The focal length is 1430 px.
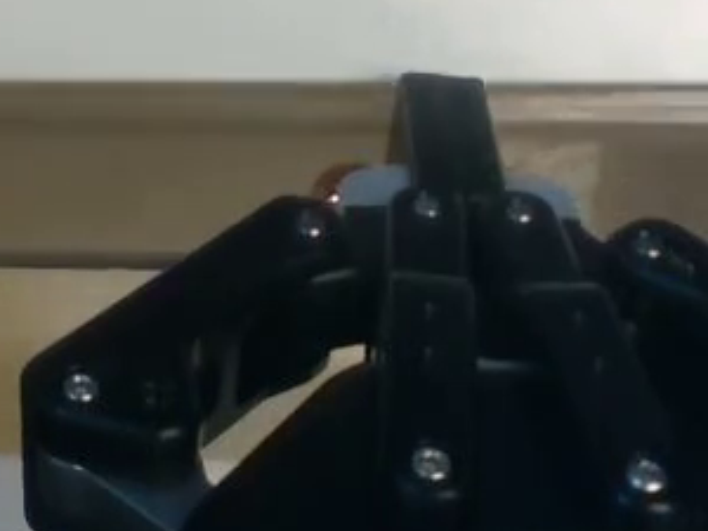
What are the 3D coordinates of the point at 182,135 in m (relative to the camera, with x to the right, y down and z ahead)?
(-0.032, -0.024, 0.269)

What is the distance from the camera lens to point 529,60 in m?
0.274

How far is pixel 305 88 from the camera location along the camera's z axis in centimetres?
27.0

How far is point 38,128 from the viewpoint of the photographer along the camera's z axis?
10.33 inches

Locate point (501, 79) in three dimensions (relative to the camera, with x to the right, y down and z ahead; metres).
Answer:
(0.027, -0.034, 0.273)

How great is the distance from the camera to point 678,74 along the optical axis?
0.908 ft

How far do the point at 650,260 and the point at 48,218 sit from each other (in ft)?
0.402

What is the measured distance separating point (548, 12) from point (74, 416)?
15.1 cm

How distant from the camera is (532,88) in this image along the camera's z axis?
27.3 cm

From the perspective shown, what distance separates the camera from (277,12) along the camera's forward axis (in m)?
0.269

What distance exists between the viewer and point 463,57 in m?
0.272

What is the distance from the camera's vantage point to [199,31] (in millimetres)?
268

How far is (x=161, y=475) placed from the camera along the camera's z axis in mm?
157

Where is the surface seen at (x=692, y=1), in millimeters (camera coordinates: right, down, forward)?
(62, -48, 278)
